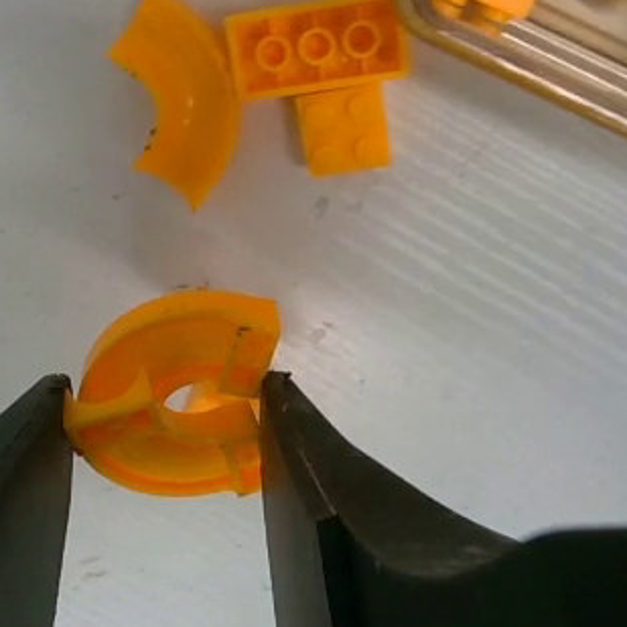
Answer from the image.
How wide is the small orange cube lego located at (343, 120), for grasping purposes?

16 mm.

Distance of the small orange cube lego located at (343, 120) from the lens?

151 mm.

